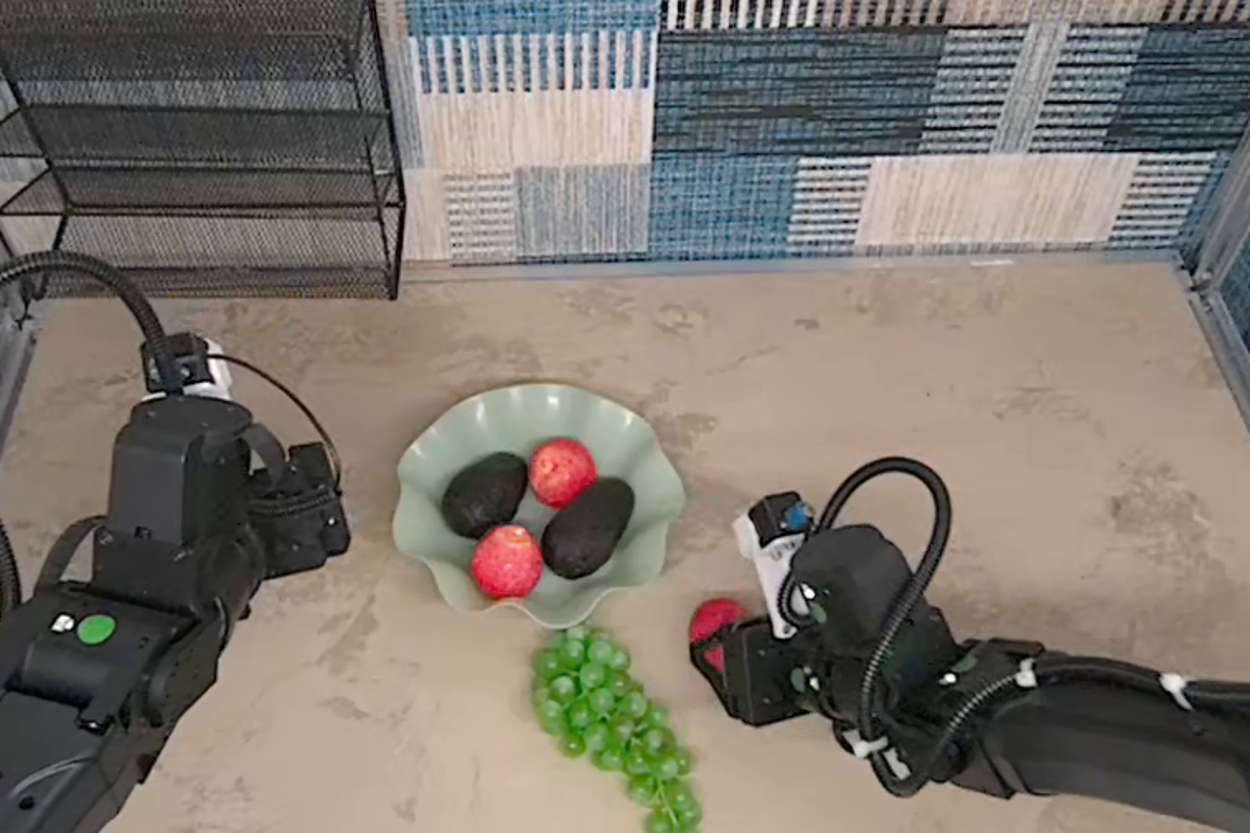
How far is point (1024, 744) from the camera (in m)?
0.634
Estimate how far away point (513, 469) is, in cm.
104.4
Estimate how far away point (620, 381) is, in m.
1.148
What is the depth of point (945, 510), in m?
0.753
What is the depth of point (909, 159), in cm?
119.1
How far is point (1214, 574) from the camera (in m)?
1.015
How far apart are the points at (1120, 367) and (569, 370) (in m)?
0.512
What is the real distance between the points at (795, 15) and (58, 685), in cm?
81.5
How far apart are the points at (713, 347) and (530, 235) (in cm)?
21.6
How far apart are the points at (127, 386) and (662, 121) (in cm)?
54.9
